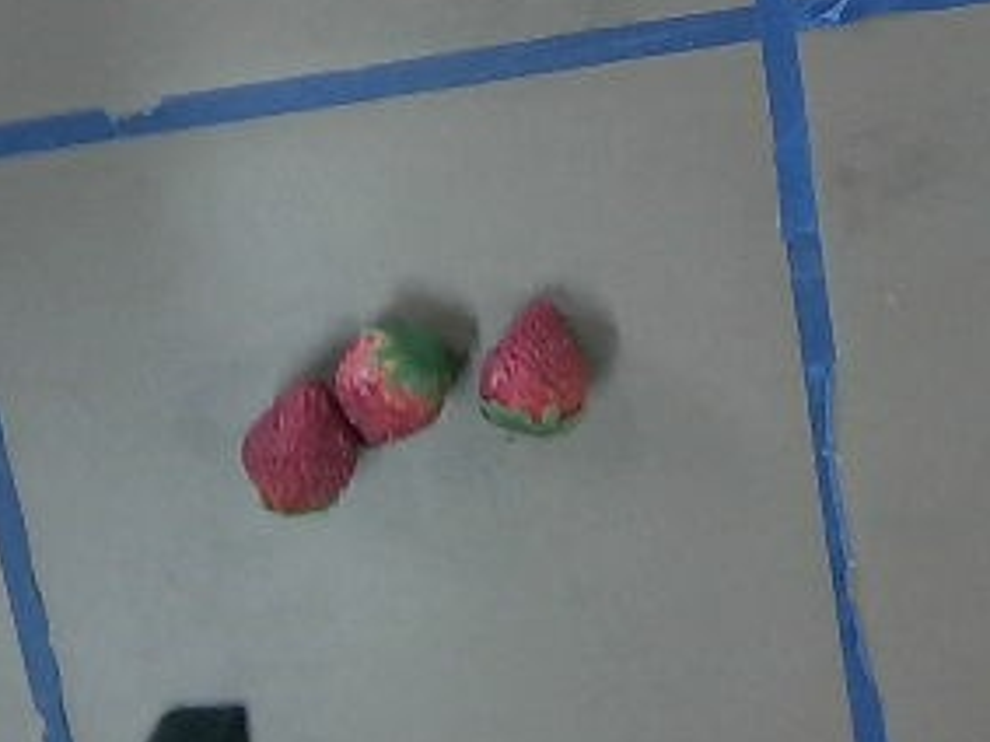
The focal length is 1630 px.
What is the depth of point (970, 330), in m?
0.469
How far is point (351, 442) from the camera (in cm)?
45.7
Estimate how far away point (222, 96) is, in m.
0.457
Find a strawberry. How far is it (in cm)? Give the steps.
Pixel: (533, 379)
Opposite edges: (503, 425), (572, 332)
Span in pixels = sqrt((572 - 503)**2 + (425 - 332)**2) = 116 px
Physical span ~ 3.2 cm
Distance = focal length * physical span / span in pixels = 1630 * 3.2 / 116 = 45.0 cm
